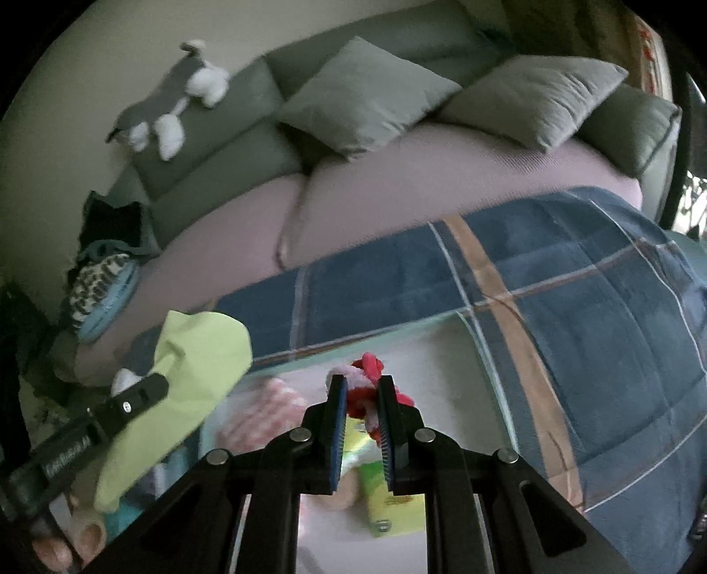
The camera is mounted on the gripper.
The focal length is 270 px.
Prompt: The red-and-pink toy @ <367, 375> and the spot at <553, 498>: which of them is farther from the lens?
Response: the red-and-pink toy @ <367, 375>

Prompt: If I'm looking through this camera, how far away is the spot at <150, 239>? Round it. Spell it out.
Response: ninety-six centimetres

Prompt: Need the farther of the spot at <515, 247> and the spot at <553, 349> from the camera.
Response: the spot at <515, 247>

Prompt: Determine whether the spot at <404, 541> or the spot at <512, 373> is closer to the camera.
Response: the spot at <404, 541>

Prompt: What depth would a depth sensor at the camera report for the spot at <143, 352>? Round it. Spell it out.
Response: forty-seven centimetres

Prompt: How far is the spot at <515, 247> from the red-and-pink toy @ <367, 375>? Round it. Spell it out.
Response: twenty-six centimetres

